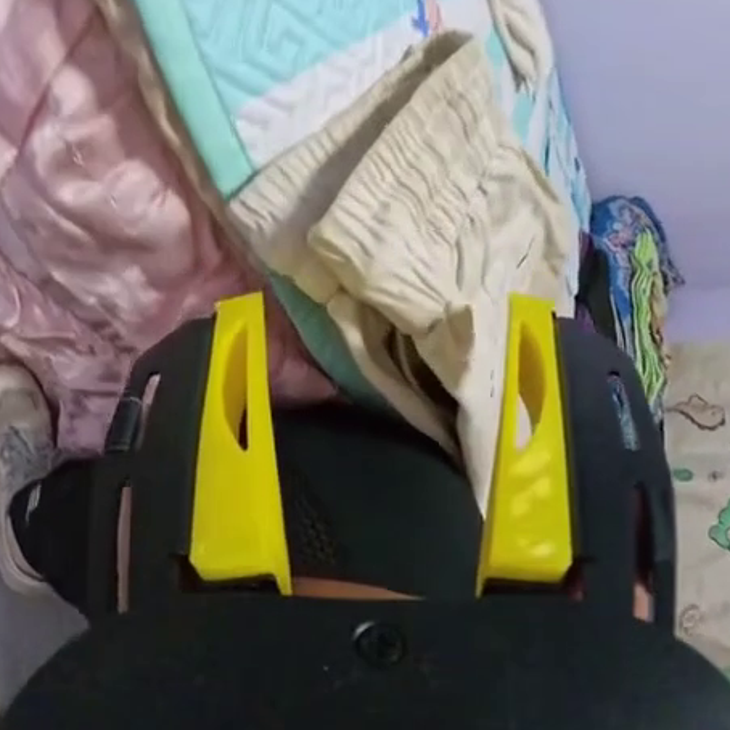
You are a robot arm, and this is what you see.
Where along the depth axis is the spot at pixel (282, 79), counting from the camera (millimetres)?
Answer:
Its depth is about 206 millimetres.
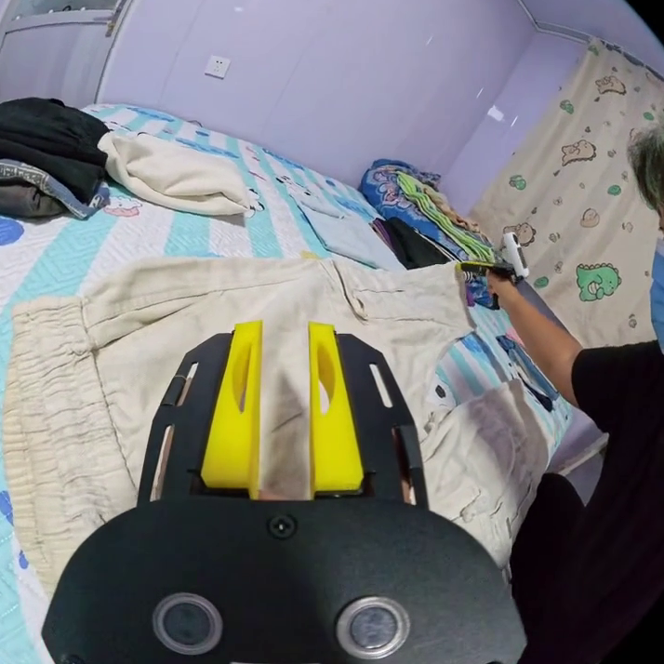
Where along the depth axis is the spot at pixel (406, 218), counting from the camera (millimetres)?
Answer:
Its depth is about 1451 millimetres.
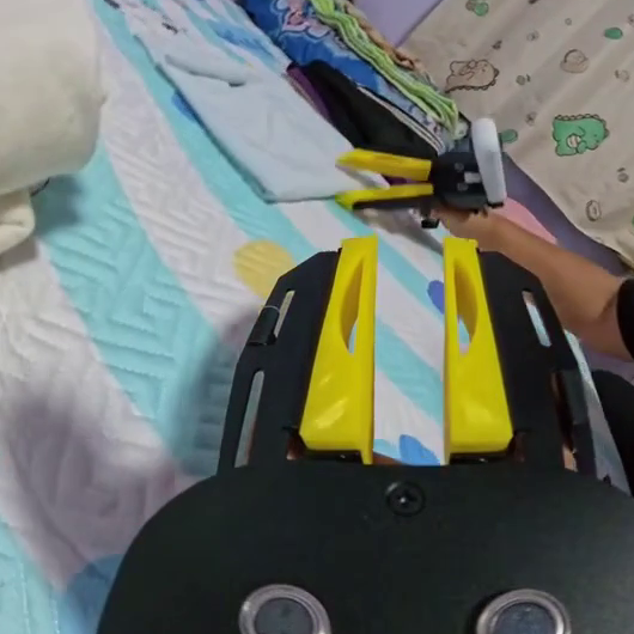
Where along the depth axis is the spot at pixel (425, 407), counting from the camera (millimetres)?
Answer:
Its depth is about 282 millimetres.
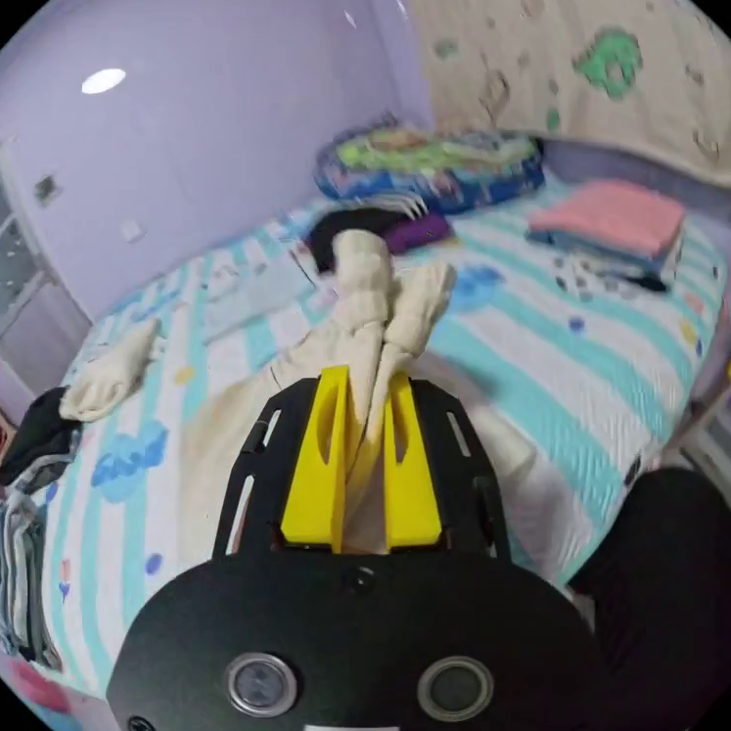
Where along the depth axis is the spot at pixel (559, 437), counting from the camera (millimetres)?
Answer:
Its depth is about 285 millimetres.
